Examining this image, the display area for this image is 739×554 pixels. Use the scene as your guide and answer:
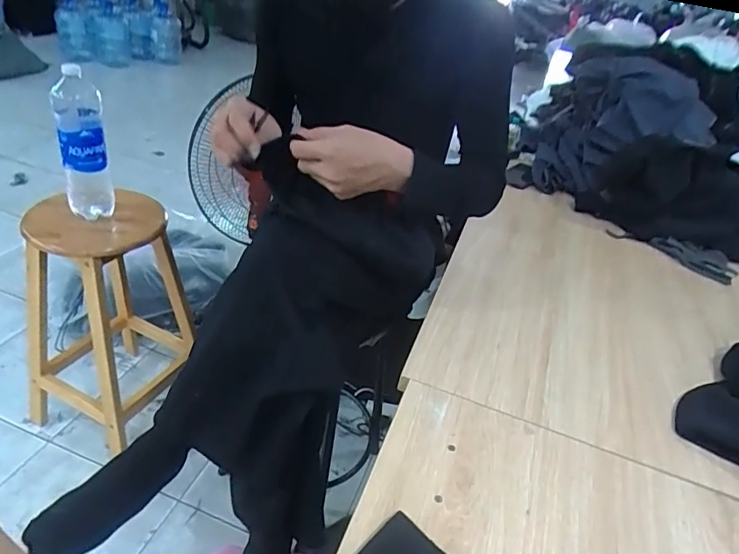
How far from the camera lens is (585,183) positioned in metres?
1.154

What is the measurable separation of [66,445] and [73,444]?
15 mm

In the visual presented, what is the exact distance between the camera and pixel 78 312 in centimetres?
150.9

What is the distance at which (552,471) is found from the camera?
555mm

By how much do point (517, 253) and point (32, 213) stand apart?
3.265 feet

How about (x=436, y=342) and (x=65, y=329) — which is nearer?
(x=436, y=342)

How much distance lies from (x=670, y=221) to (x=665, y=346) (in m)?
0.373

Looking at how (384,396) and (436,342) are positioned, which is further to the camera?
(384,396)

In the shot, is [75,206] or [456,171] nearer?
[456,171]

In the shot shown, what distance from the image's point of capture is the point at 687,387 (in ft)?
2.286

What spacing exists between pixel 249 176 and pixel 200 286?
0.534 meters

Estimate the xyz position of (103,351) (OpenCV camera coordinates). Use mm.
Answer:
(-591, 165, 1139)

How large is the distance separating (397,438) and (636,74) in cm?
91.7

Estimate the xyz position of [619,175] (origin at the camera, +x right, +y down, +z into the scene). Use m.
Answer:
(0.507, -0.206, 1.029)

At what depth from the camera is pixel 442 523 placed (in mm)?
487

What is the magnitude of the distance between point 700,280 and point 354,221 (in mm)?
651

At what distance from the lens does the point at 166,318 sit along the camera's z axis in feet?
5.226

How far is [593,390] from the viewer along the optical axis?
659mm

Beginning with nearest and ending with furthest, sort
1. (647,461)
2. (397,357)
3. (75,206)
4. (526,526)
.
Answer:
(526,526)
(647,461)
(75,206)
(397,357)

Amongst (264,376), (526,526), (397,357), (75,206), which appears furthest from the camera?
(397,357)

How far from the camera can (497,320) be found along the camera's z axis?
73.9 cm

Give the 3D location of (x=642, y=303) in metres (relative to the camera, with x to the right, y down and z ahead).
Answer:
(0.441, 0.042, 0.822)

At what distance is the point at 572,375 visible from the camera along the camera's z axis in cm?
68.2
